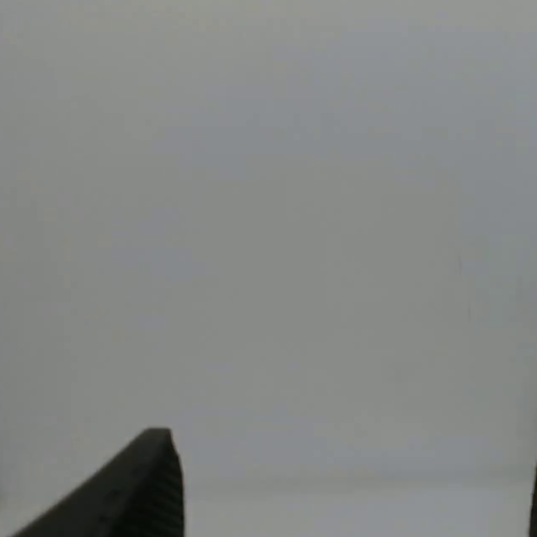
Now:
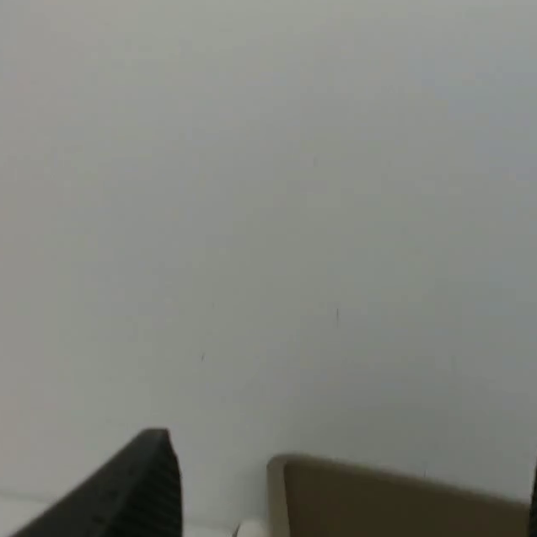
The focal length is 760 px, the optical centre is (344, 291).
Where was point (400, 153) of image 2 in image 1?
out of view
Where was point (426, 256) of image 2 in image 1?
out of view
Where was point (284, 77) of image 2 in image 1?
out of view
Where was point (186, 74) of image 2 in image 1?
out of view
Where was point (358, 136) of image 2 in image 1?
out of view
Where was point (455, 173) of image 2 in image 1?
out of view
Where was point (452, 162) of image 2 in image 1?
out of view
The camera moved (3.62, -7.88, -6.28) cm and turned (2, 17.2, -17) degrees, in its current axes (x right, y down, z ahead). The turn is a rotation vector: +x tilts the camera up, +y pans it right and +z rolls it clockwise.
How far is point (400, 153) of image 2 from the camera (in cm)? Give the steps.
Match in image 1: out of view, so can't triangulate
Depth by eye ~ 60.3 cm
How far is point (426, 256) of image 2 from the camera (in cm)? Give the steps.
Match in image 1: out of view, so can't triangulate
Depth by eye ~ 63.8 cm
